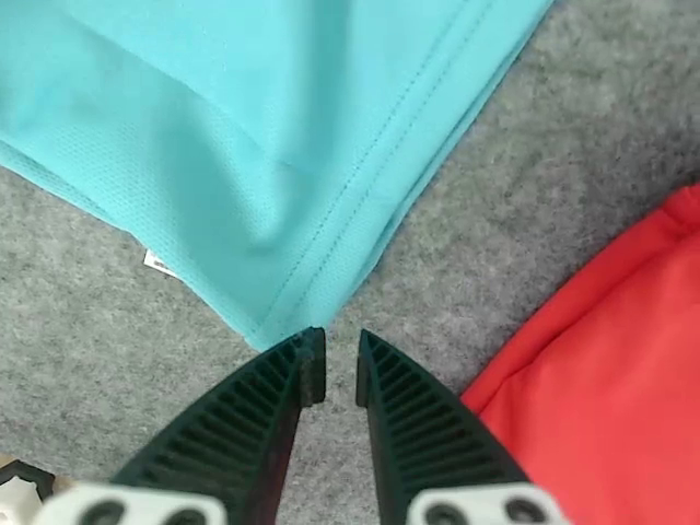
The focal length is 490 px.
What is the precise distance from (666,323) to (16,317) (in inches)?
9.18

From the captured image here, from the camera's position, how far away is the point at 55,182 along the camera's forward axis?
0.163 meters

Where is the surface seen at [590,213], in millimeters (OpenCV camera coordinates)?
(80, -17, 172)

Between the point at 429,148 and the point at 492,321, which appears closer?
the point at 429,148

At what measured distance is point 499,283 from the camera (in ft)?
0.601

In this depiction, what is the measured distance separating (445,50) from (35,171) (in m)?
0.137

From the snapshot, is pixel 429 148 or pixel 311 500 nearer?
pixel 429 148

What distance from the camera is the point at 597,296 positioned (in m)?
0.169

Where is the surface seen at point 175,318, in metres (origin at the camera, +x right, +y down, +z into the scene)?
(-0.071, 0.021, 0.189)

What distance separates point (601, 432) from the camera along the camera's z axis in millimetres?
189

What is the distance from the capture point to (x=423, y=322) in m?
0.190

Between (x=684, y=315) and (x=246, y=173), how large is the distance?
0.485 feet

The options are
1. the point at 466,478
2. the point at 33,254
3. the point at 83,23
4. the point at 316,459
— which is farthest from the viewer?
the point at 316,459

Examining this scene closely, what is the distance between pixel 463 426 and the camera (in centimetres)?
9.5

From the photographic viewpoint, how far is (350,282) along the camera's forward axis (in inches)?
6.64

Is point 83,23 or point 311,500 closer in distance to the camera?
point 83,23

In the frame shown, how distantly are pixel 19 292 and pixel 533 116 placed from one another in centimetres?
19.3

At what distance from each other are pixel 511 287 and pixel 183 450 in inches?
5.22

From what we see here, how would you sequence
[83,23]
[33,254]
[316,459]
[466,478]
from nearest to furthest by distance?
[466,478] < [83,23] < [33,254] < [316,459]

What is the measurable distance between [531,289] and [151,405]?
160 mm

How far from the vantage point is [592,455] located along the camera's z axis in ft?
0.638

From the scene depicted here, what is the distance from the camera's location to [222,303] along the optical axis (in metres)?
0.162

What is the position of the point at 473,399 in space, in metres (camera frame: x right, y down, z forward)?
(0.045, 0.055, 0.198)
